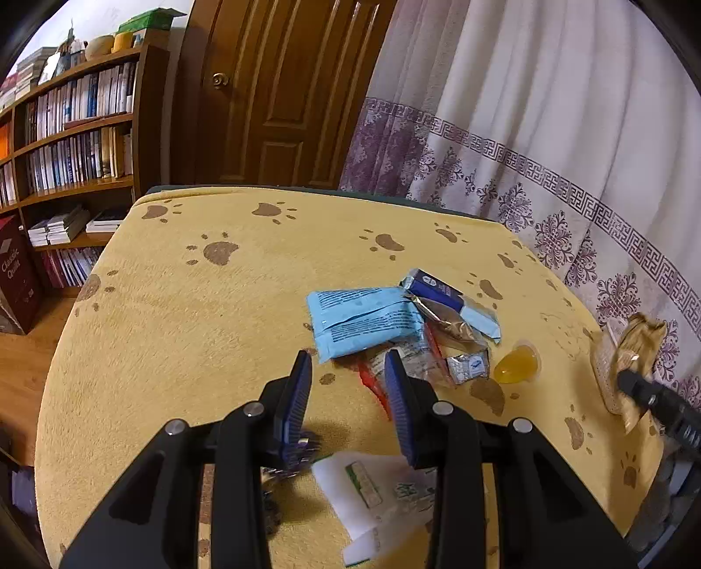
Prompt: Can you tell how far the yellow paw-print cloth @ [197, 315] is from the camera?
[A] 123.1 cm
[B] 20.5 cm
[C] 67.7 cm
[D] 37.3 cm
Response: [B]

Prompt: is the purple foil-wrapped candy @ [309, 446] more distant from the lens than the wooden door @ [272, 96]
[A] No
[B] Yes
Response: [A]

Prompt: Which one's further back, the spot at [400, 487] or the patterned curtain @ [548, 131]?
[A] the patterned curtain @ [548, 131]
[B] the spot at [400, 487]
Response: [A]

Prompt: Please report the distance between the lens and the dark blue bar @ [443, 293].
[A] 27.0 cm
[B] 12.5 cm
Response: [A]

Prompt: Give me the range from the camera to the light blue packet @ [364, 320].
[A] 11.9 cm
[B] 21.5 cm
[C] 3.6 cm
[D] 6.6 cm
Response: [B]

